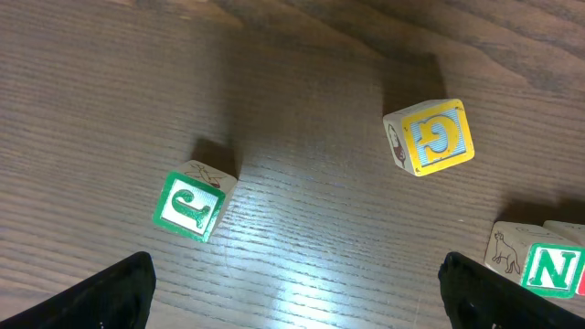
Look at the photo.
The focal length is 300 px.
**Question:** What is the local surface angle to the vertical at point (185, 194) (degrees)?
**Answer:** 90 deg

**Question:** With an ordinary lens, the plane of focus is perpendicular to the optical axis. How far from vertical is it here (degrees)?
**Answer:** 80 deg

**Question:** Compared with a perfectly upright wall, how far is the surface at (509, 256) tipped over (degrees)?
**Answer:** 1 deg

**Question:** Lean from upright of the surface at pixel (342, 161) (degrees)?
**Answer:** 90 deg

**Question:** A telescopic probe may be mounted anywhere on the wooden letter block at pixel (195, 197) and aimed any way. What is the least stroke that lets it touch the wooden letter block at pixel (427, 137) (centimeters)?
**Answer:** 8.6 centimetres

